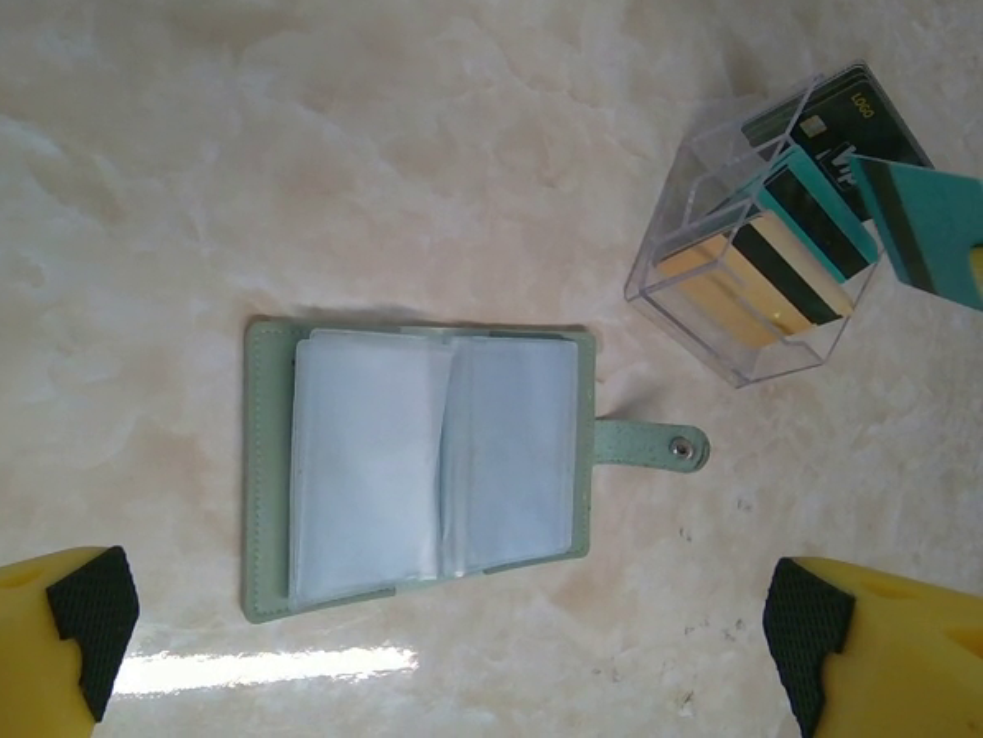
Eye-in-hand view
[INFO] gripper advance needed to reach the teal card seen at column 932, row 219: 18 cm
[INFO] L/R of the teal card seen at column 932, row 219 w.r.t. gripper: Right
